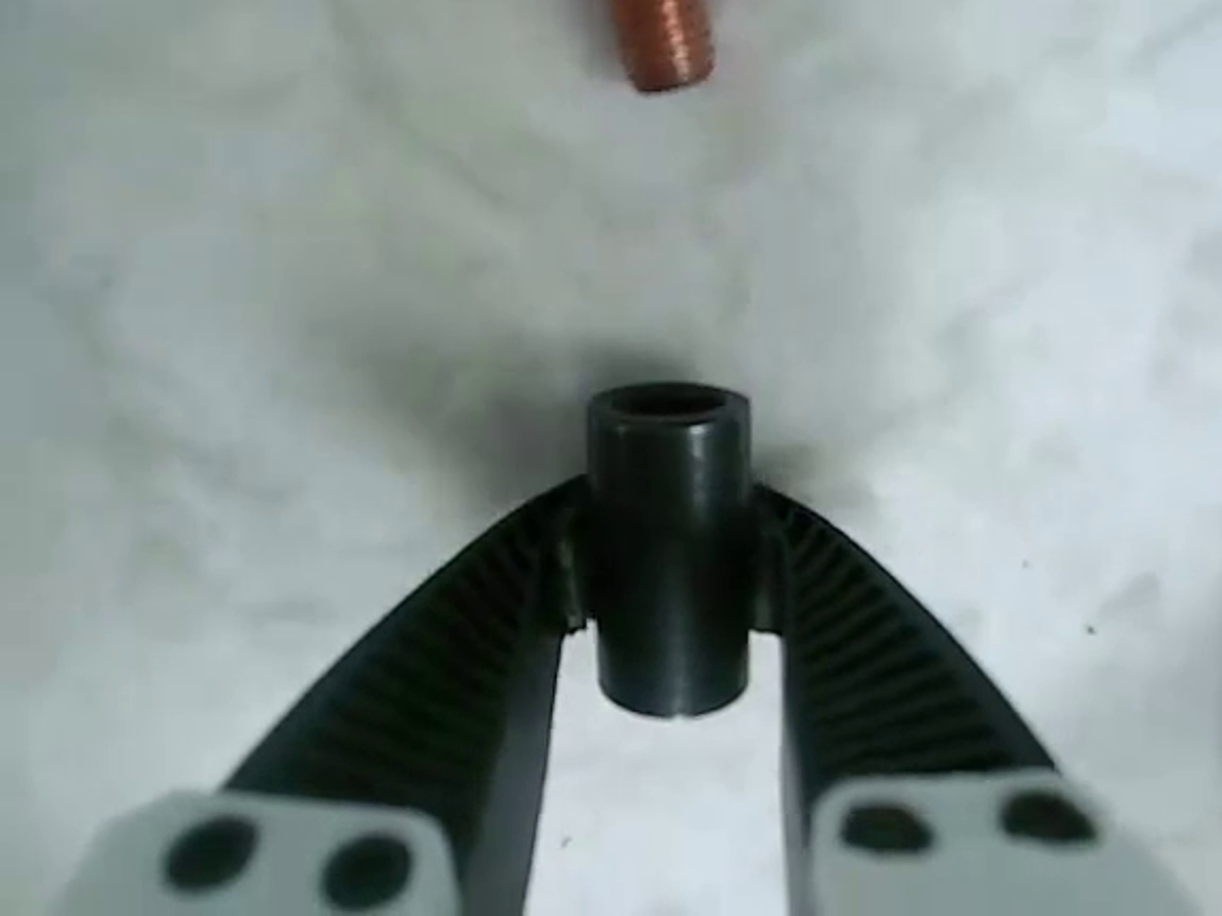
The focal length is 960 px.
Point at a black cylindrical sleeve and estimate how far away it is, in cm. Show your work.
Position in the image: (670, 536)
Endpoints: (670, 385), (670, 715)
Size in the image = 715 - 385 = 330 px
Actual size ≈ 3.9 cm
Distance from the camera = focal length · actual size / size in the image = 960 · 3.9 / 330 = 11.3 cm
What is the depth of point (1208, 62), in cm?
9.3
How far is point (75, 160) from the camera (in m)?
0.098
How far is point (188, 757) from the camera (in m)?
0.124
